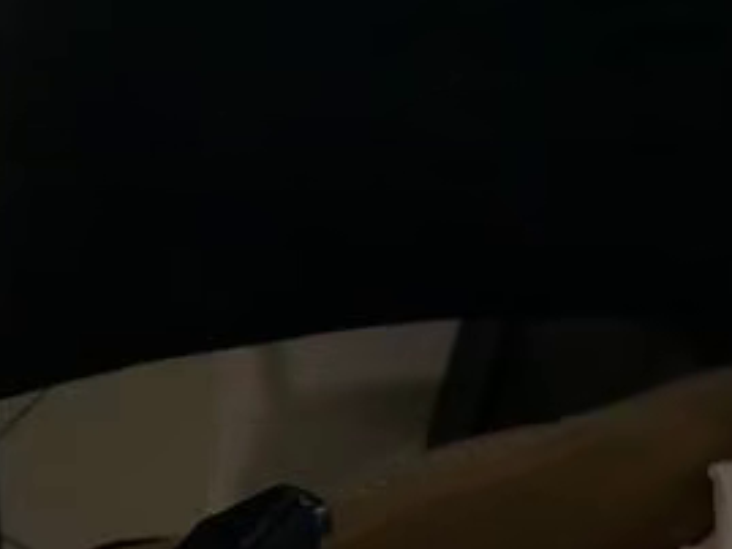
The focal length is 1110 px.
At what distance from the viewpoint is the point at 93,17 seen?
36.6cm

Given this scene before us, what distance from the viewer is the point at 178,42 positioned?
371 mm

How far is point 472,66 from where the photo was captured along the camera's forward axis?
39.5 centimetres

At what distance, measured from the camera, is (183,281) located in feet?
1.296

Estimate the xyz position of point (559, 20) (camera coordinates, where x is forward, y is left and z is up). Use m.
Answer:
(0.400, -0.070, 0.090)

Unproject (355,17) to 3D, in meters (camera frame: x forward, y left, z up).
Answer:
(0.382, 0.002, 0.084)

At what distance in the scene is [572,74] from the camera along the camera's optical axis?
15.93 inches

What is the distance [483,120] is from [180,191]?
4.19 inches

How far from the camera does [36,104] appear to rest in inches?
14.48

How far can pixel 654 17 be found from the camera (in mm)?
407

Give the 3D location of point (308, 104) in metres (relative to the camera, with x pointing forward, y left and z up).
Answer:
(0.385, 0.017, 0.056)

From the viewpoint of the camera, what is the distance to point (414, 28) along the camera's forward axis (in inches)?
15.27

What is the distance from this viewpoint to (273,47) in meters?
0.378
